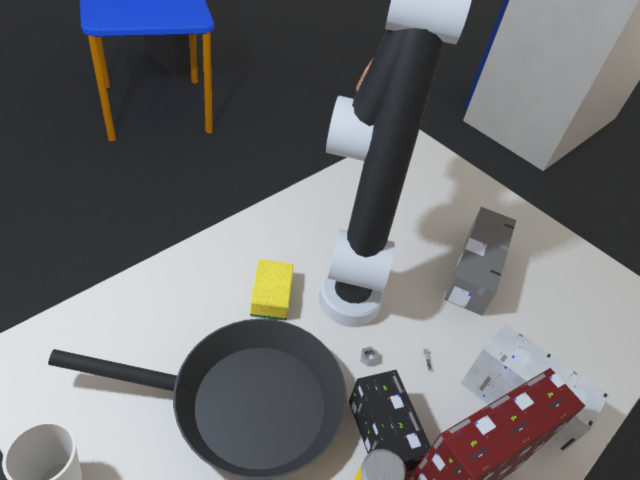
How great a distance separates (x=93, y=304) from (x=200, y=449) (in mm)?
313

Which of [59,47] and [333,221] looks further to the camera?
[59,47]

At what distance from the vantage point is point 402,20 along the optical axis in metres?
0.635

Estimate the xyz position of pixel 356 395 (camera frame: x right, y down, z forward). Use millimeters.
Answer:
(52, 221, 758)

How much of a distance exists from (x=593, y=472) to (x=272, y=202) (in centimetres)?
114.1

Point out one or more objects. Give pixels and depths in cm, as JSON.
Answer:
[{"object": "sponge", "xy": [271, 290], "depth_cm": 87.1}, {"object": "nut", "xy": [370, 352], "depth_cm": 85.5}]

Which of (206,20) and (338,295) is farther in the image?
(206,20)

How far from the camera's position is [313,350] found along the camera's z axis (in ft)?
2.678

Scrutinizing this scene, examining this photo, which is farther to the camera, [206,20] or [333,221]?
[206,20]

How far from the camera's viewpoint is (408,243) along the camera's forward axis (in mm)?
1039

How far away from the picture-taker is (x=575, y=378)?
0.754 m

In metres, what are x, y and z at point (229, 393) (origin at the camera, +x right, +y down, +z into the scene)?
(-0.132, 0.224, 0.779)

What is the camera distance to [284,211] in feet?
3.462

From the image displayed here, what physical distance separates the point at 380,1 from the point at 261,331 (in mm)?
3012

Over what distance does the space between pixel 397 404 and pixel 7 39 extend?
103.39 inches

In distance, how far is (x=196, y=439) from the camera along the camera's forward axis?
2.330ft

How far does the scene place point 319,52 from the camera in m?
2.787

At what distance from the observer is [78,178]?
193.3cm
